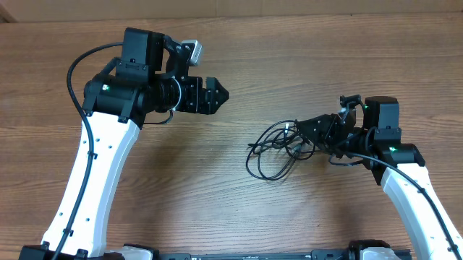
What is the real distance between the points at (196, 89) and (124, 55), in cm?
13.6
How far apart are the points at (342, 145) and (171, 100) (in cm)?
36.4
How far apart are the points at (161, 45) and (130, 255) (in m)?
0.36
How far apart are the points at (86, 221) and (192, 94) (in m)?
0.28
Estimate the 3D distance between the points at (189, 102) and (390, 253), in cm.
48.5
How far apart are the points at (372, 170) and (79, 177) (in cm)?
47.7
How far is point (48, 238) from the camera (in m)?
0.39
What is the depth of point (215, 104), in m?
0.61
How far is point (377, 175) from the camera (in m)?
0.58
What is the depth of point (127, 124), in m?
0.43
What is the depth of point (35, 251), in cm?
38.1
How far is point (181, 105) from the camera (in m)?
0.59
